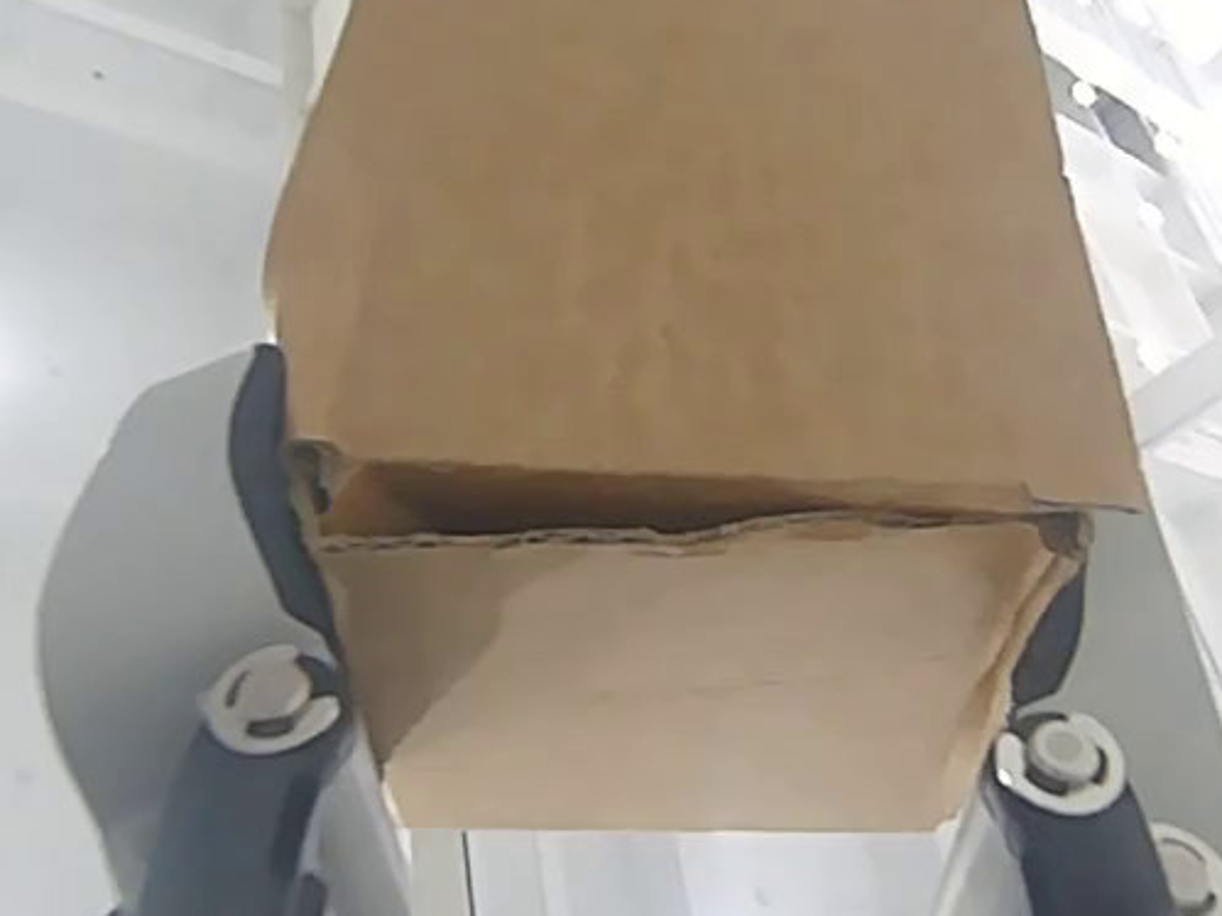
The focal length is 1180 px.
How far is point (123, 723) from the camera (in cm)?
8.4
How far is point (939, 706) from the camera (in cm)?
12.5
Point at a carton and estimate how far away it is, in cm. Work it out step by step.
Location: (686, 268)
Edge pixels: (291, 385), (1126, 395)
Apparent size = sqrt((1126 - 291)**2 + (395 - 385)**2) = 835 px
Real size ~ 7.2 cm
Distance from the camera = focal length * real size / apparent size = 1180 * 7.2 / 835 = 10.2 cm
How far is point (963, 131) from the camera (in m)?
0.119
